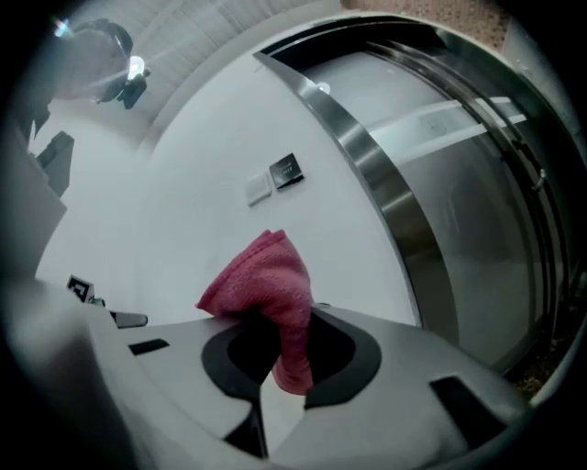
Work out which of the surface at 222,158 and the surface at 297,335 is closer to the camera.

The surface at 297,335

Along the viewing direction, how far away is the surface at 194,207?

40.6 centimetres

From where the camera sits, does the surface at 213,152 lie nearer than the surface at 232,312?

No

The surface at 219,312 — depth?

7.8 centimetres

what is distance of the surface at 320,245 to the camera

23.9 centimetres

